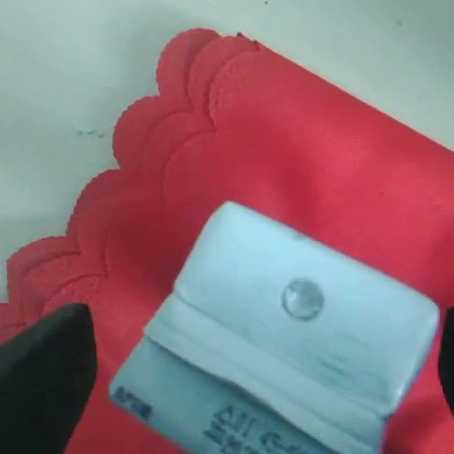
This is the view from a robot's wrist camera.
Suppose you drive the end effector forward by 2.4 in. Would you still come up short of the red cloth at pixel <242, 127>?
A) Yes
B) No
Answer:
A) Yes
